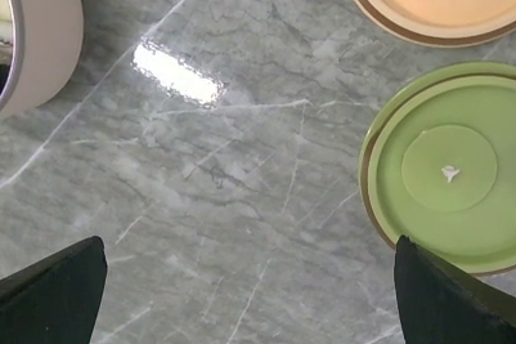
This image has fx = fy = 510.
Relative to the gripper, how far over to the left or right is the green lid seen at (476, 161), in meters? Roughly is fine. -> 0.11 m to the right.
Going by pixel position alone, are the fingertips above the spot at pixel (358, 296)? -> Yes.
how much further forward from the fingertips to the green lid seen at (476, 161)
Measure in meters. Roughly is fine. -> 0.09 m.
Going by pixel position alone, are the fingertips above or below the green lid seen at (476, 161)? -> Below.
